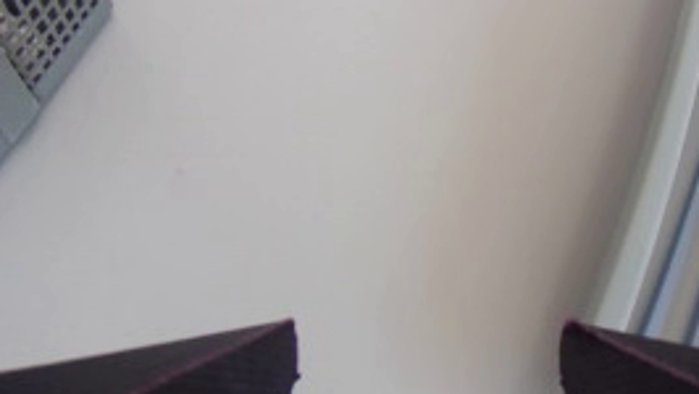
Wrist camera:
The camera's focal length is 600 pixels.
How far away from the viewer does the spot at pixel (458, 263) sit?
=> 20.8cm
How far away from the viewer does the spot at pixel (603, 313) sit?
=> 16.1cm
How far away from the viewer does the spot at pixel (350, 156) sit?
=> 22.7cm
How far away from the viewer does the spot at pixel (674, 22) sit?
=> 26.0cm
How far away from the viewer does the spot at pixel (180, 156) sit?
=> 22.8cm
